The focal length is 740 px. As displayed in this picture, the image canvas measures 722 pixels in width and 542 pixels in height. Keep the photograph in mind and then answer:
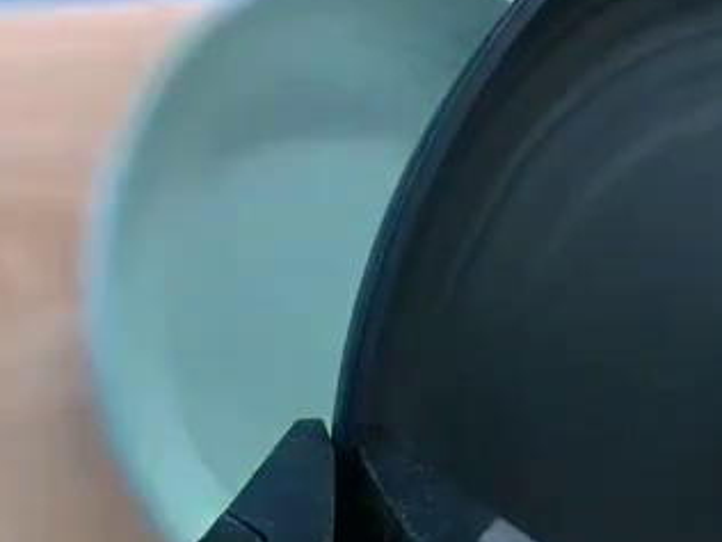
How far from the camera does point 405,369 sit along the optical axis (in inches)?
4.68

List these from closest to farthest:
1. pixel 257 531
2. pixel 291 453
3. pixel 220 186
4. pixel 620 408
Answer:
pixel 257 531
pixel 291 453
pixel 620 408
pixel 220 186

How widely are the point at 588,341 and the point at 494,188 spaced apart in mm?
33

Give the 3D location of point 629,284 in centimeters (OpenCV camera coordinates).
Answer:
(4.7, 0.3, 13.6)

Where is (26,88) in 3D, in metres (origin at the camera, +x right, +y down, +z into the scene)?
(-0.087, -0.048, 0.188)

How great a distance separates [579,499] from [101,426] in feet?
0.37

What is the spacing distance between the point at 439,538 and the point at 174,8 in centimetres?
19.0

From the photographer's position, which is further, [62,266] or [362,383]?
[62,266]

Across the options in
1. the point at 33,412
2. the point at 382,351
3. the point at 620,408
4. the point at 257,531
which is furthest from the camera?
the point at 33,412

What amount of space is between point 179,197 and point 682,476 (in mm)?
126

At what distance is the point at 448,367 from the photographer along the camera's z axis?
0.12m

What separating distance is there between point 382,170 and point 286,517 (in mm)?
156

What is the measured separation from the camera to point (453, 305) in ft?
0.40

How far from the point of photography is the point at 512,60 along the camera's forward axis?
119 mm

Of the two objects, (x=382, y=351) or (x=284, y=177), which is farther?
(x=284, y=177)

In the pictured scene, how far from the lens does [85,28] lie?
0.20 m

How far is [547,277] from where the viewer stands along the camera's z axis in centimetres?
13.0

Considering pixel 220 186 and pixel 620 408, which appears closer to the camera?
pixel 620 408

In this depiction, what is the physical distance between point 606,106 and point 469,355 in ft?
0.15

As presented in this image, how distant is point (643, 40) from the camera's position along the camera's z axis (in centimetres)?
13.1

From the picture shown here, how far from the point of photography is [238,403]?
0.612ft

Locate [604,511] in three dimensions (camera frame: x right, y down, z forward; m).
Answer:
(0.044, 0.044, 0.137)

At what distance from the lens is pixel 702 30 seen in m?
0.14
